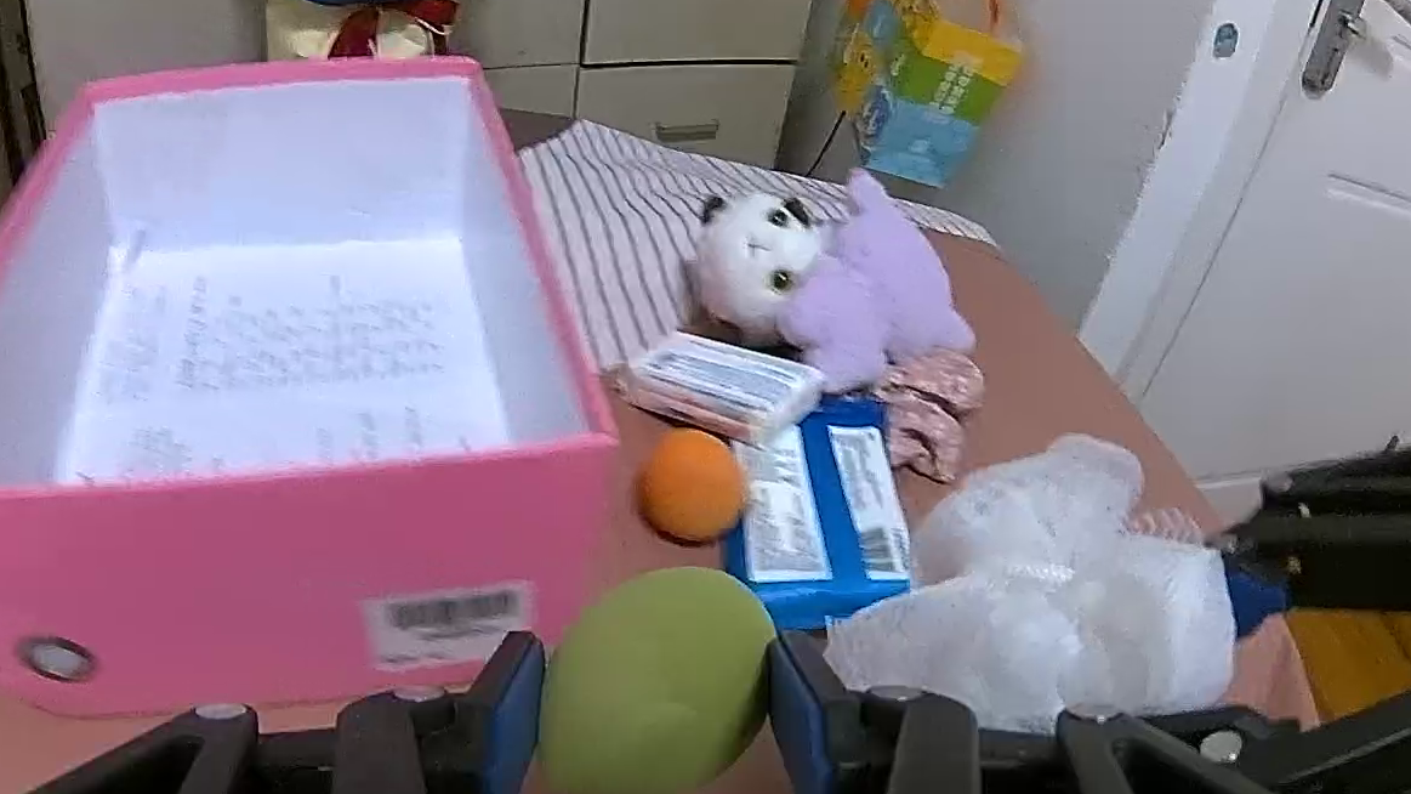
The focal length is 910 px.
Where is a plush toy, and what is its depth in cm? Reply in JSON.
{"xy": [834, 277], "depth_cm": 39.2}
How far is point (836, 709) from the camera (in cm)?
11.4
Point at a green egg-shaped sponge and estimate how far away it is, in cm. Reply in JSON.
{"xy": [654, 684], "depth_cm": 13.5}
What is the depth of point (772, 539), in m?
0.335
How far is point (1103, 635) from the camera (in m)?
0.146
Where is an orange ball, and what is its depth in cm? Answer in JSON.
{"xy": [694, 486], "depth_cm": 33.5}
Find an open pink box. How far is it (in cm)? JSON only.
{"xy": [251, 532], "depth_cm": 21.1}
